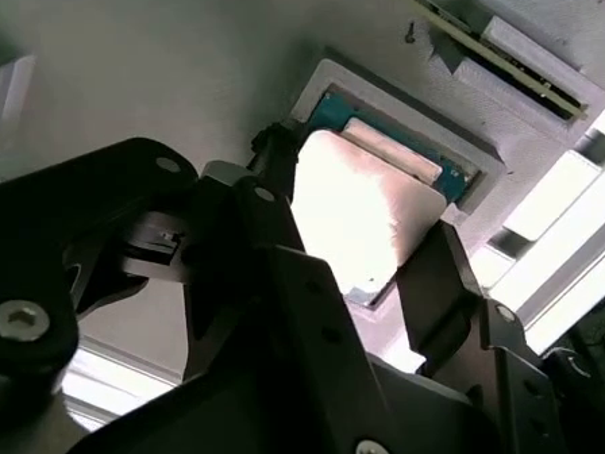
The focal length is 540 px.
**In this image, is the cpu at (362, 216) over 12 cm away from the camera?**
Yes

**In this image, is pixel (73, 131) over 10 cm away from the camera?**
Yes

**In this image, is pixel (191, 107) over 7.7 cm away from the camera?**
Yes

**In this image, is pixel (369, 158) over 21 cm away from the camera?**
No

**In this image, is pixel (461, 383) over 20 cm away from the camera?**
No

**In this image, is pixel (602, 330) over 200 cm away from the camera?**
No

